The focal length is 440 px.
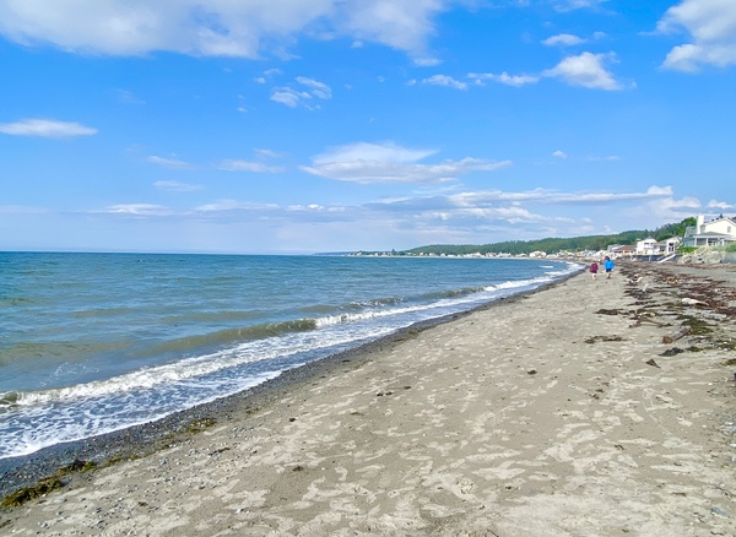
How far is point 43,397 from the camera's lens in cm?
939

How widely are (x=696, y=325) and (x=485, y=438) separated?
9.96 meters

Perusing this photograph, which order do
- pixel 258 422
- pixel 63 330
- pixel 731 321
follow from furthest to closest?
1. pixel 63 330
2. pixel 731 321
3. pixel 258 422

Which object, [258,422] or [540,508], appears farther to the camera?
[258,422]

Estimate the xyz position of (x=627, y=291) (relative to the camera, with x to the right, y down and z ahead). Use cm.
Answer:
(1532, 134, 2592)

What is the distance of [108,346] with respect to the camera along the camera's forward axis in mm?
14102

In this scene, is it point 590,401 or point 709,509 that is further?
point 590,401

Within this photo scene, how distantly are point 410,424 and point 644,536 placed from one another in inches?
135

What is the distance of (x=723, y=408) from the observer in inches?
238

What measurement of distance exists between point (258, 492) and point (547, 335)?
10773 mm

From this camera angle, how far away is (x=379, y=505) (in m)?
4.34

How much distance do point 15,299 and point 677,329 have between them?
30.9 metres

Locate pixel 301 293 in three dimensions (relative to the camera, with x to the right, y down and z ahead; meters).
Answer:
(-4.79, 1.80, 31.42)

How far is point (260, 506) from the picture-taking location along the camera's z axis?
449cm

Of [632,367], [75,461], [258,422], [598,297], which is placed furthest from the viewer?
[598,297]

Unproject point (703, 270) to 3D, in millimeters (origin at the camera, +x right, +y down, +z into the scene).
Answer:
(34228, 188, 44781)

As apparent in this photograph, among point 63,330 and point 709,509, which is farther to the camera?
point 63,330

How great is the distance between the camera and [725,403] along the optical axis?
6223mm

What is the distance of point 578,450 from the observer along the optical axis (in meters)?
5.19

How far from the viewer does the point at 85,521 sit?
450 centimetres

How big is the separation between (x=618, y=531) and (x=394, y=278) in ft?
162

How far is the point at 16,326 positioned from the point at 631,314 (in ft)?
75.7

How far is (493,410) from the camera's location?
22.6ft
